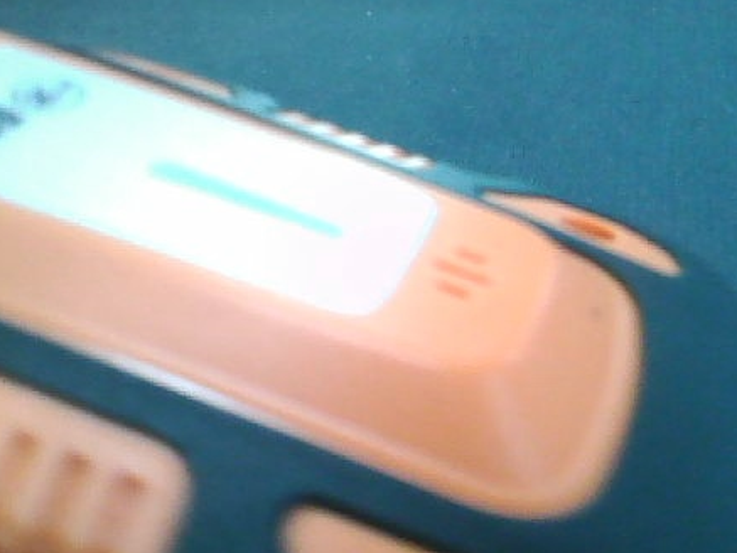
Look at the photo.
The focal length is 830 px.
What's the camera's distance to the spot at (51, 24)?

~553 mm

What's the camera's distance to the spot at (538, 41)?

~478 mm

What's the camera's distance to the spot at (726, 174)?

~368 mm

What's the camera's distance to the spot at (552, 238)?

~77 mm

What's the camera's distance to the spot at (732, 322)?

~69 mm

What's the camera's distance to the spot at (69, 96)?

~78 mm

